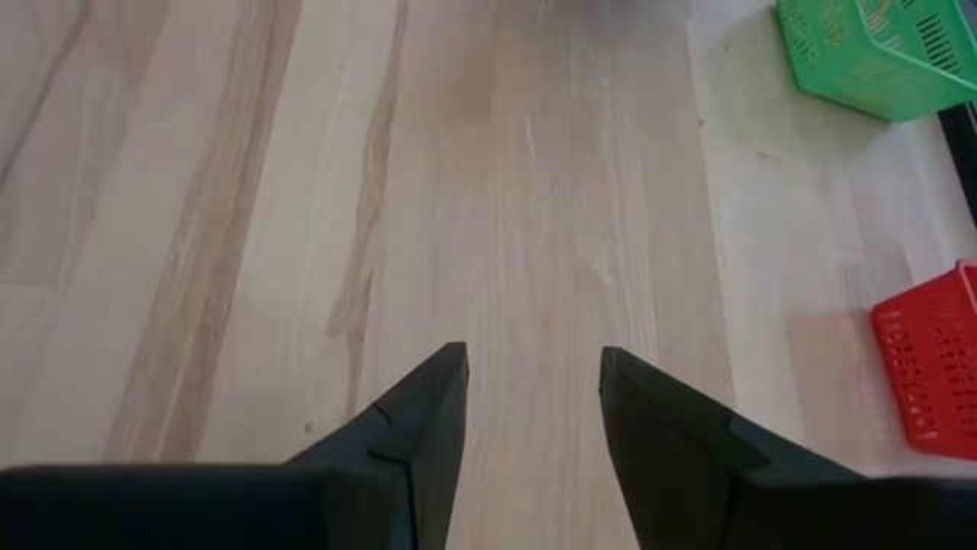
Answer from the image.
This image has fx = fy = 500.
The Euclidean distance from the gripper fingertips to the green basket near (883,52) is 362 mm.
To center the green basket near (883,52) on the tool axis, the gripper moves 244 mm to the right and 80 mm up.
